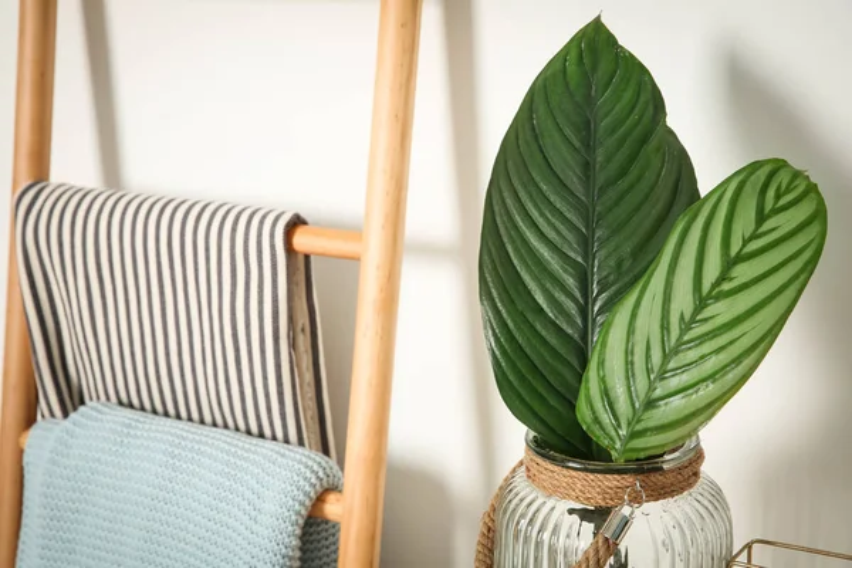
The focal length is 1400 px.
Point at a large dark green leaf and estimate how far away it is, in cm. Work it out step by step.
Pixel: (574, 223)
Opposite edges: (527, 423), (612, 36)
Span in the image = √((612 − 527)² + (423 − 36)²) = 396 px
Actual span ≈ 38.0 cm
Distance from the camera = focal length × actual span / span in the image = 1400 × 38.0 / 396 = 134.3 cm
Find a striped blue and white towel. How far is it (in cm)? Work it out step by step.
Pixel: (172, 311)
Opposite edges: (19, 240), (323, 379)
Span in the image = √((323 − 19)² + (379 − 240)²) = 334 px
Actual span ≈ 38.6 cm
Distance from the camera = focal length × actual span / span in the image = 1400 × 38.6 / 334 = 161.8 cm
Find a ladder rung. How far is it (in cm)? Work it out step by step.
Pixel: (317, 510)
Opposite edges: (19, 439), (342, 510)
Span in the image = √((342 − 19)² + (510 − 439)²) = 331 px
Actual span ≈ 36.1 cm
Distance from the camera = focal length × actual span / span in the image = 1400 × 36.1 / 331 = 152.7 cm
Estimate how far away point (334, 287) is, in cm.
169.9
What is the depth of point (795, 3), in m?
1.434
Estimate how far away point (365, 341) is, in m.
1.504
